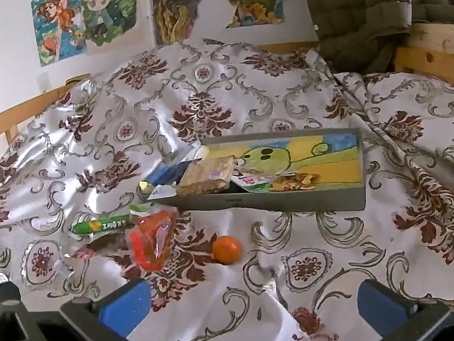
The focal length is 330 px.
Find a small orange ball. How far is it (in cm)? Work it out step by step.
Location: (227, 249)
Opposite edges: (212, 250), (242, 250)
Size in pixels = 242 − 212 = 30 px
Actual size ≈ 3.7 cm
Distance = focal length × actual size / size in pixels = 330 × 3.7 / 30 = 40.7 cm
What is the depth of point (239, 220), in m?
0.44
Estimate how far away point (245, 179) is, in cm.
49.3
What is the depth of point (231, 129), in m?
0.76
